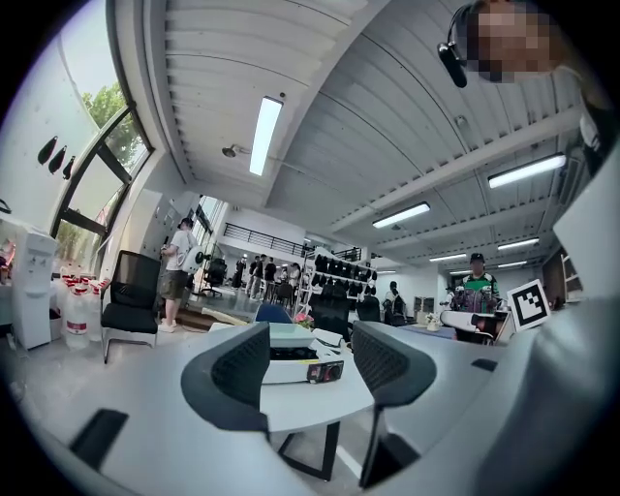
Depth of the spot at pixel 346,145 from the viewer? It's 1715 millimetres away.
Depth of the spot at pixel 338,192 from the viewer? It's 2728 millimetres away.
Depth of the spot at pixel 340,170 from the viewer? It's 2180 millimetres away.
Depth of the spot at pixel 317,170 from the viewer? It's 2271 millimetres away.
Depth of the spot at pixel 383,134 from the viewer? It's 1406 millimetres away.
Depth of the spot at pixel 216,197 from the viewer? It's 2946 millimetres away.
